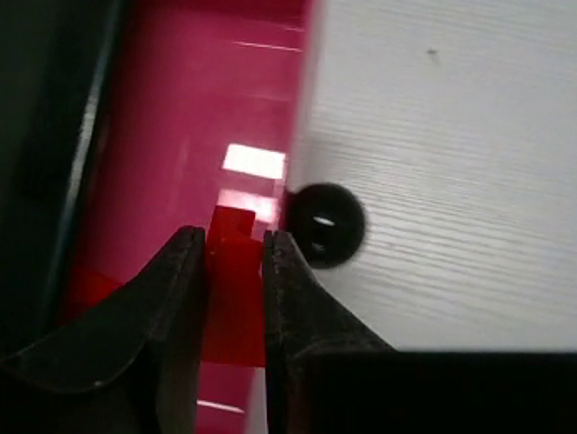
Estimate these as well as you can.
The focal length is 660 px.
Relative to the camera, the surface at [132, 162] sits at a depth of 9.8 inches.
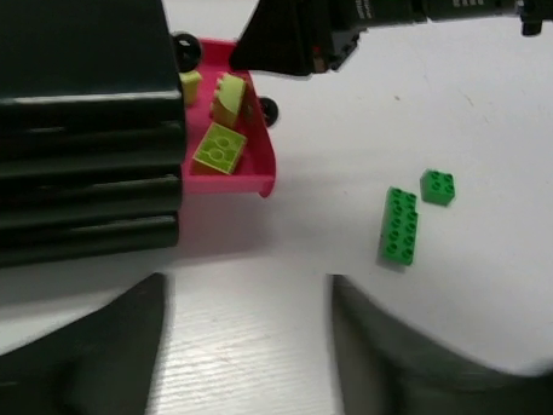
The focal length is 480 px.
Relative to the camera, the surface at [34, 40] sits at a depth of 11.7 inches.
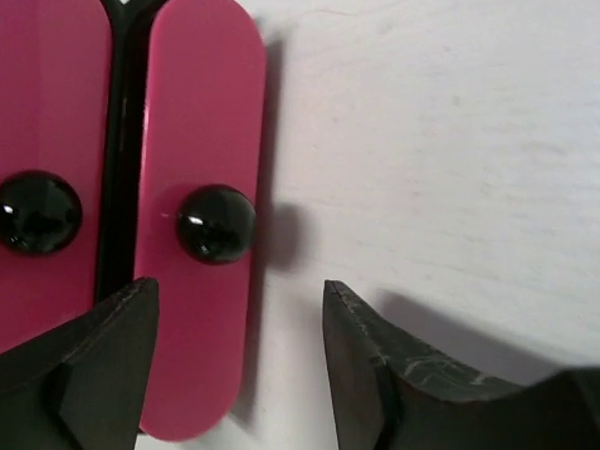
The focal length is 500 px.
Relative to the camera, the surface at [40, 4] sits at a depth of 6.6 inches.
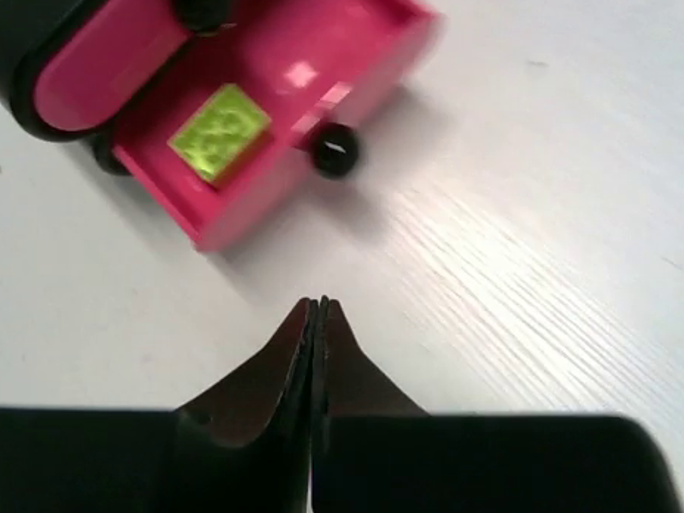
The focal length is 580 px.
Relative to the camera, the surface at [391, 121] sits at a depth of 15.6 inches.
